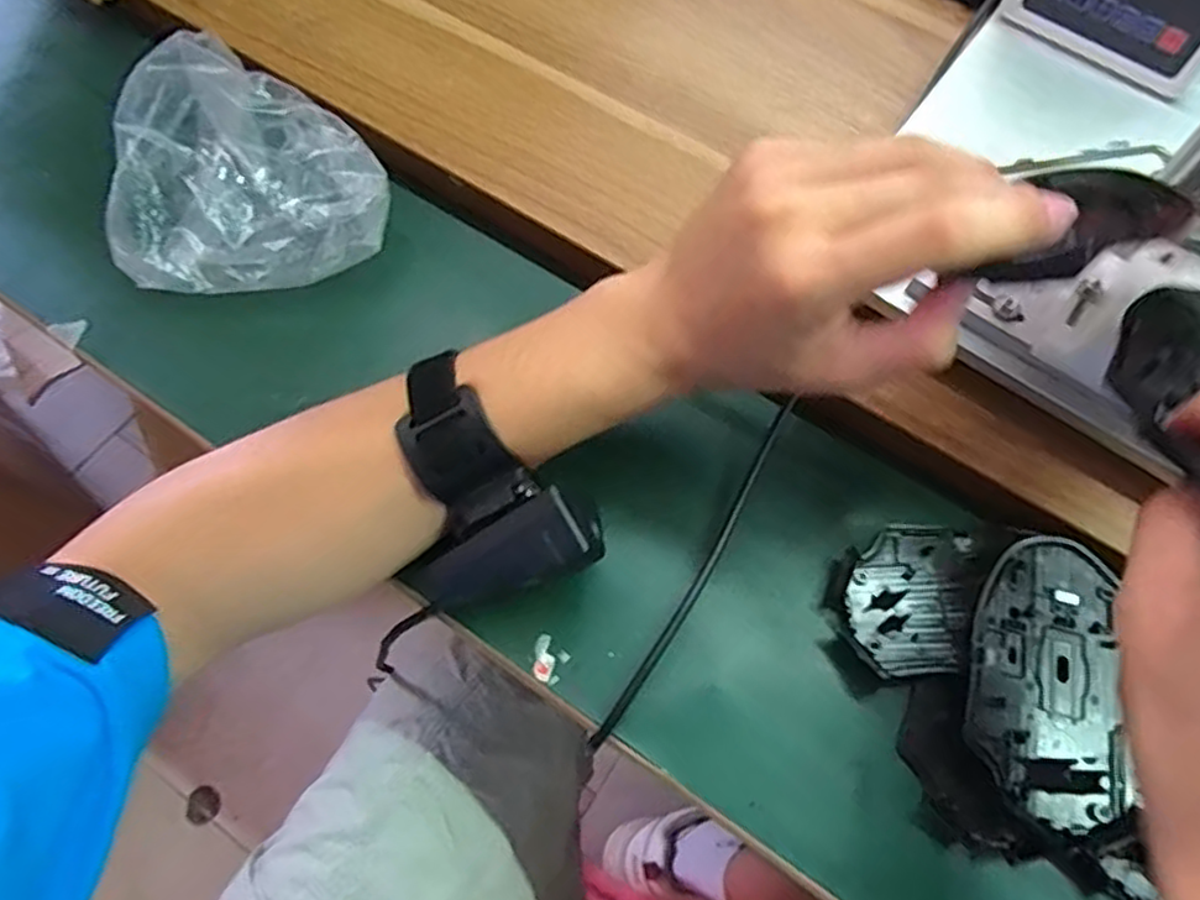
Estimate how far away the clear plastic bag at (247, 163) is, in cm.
38.0
